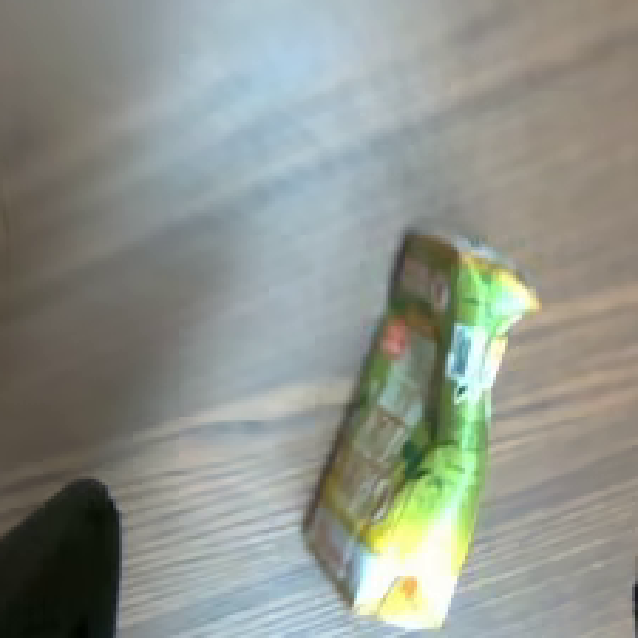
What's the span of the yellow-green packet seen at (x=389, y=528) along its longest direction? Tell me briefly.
The longest visible dimension of the yellow-green packet seen at (x=389, y=528) is 13.3 centimeters.
